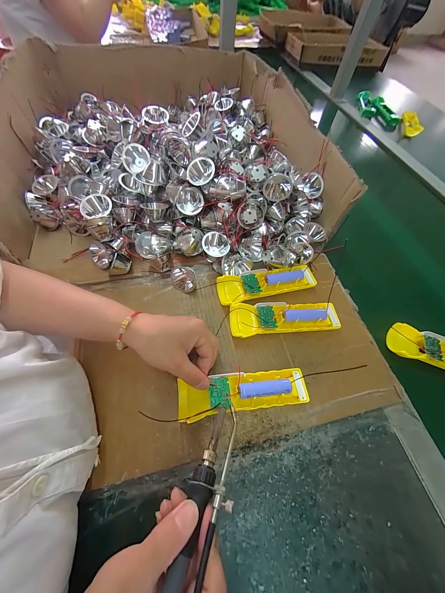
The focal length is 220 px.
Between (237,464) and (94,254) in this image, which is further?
(94,254)

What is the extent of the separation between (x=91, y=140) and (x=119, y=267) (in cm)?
25.6

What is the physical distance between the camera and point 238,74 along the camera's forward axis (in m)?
0.528

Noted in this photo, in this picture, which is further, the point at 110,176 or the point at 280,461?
the point at 110,176

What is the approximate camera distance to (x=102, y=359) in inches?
12.11

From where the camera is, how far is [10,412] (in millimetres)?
166

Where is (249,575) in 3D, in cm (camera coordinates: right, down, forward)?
(2.6, 27.0, 21.1)

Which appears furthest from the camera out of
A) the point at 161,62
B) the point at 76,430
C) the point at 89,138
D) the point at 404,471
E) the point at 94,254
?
the point at 161,62

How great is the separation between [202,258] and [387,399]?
1.091 feet

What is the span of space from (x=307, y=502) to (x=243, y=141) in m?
0.495

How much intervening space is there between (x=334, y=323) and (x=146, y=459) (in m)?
0.297

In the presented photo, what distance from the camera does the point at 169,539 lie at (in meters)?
0.152

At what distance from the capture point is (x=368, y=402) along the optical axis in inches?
10.96

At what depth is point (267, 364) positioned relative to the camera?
1.000 feet

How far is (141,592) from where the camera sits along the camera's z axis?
0.464 feet

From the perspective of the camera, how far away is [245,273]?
13.57 inches

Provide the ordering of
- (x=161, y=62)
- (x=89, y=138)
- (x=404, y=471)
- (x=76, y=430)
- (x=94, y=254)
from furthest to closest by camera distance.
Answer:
(x=161, y=62) > (x=89, y=138) > (x=94, y=254) > (x=404, y=471) > (x=76, y=430)

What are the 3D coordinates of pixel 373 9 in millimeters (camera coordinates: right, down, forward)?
(385, -734, 558)

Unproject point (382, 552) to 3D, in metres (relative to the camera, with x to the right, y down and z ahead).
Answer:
(0.158, 0.253, 0.215)

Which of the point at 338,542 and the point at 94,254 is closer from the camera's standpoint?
the point at 338,542

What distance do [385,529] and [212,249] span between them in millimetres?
391

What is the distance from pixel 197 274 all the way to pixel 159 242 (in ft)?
0.262

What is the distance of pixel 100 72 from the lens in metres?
0.488
